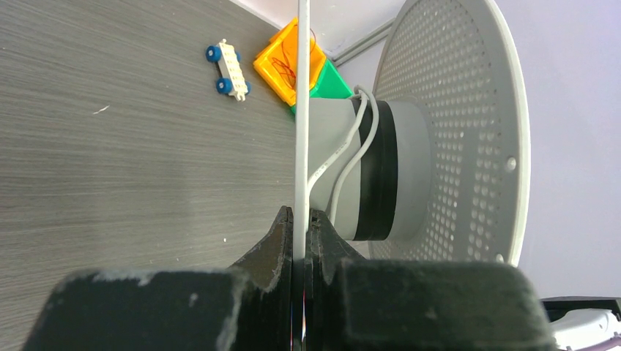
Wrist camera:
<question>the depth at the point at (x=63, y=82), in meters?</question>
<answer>0.374</answer>
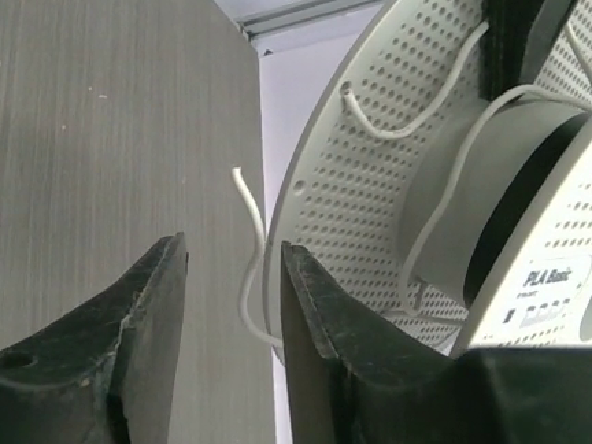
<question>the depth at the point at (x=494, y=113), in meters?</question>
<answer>0.200</answer>
